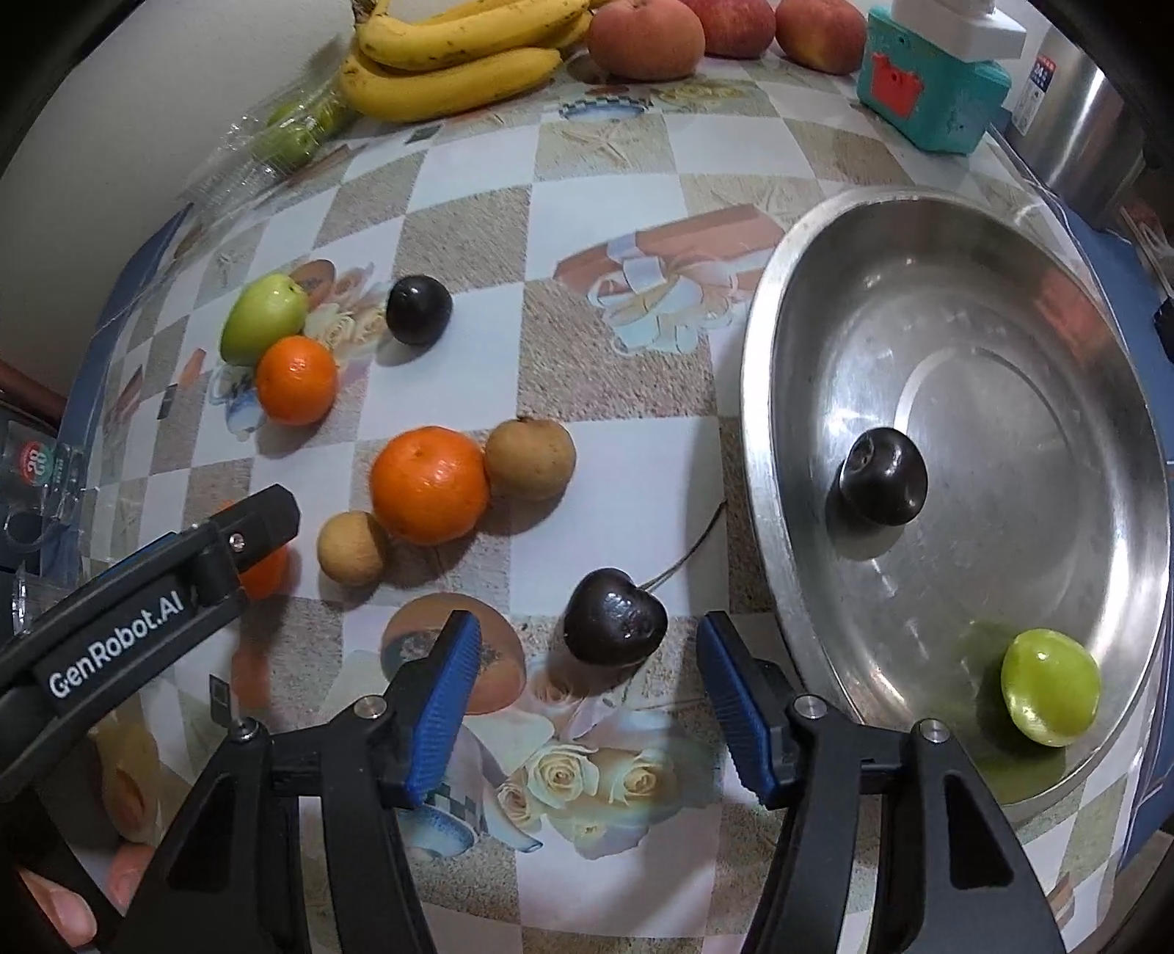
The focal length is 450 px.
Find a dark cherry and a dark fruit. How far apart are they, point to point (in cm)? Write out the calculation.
Dark cherry: pixel (882, 475), depth ≈ 10.7 cm
Dark fruit: pixel (613, 624), depth ≈ 11.3 cm
Gap across the image ≈ 8.6 cm
Depth gap = 11.3 − 10.7 = 0.6 cm
Total distance = √(gap across the image² + depth gap²) = √(8.6² + 0.6²) = 8.6 cm
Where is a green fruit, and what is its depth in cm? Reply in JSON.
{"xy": [271, 310], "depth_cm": 15.4}
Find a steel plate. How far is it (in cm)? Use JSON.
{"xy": [910, 312], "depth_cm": 13.2}
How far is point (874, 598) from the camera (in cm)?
11.9
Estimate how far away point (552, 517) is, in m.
0.142
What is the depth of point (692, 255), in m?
0.152
